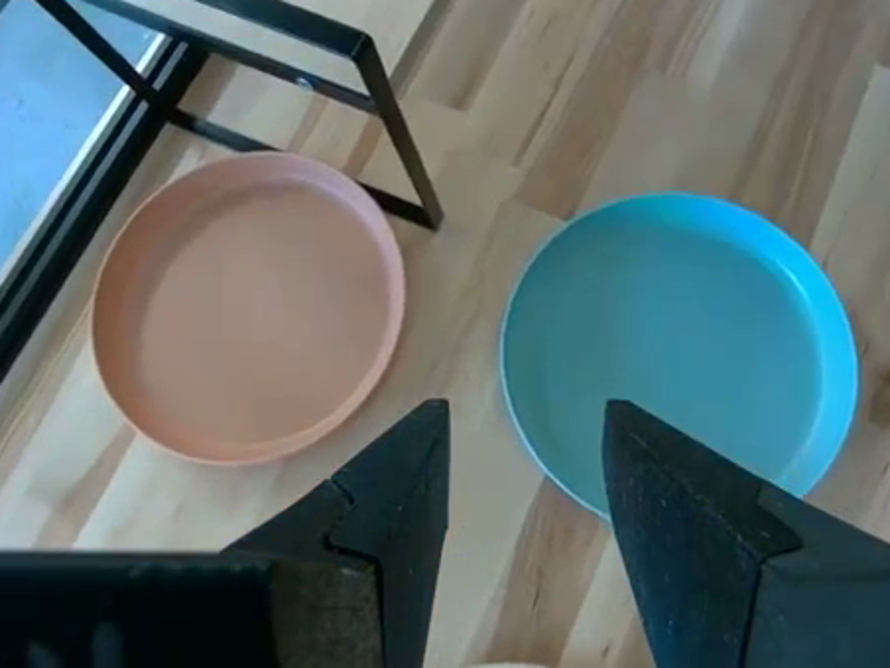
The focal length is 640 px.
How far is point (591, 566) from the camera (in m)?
0.333
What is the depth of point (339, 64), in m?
0.224
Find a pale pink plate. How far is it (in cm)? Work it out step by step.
Pixel: (247, 306)
Endpoints: (102, 382), (393, 236)
Size in the image = sqrt((393 - 102)^2 + (382 - 236)^2) = 326 px
True size: about 18.5 cm
Depth = focal length * true size / size in the image = 640 * 18.5 / 326 = 36.3 cm
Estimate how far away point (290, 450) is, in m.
0.351
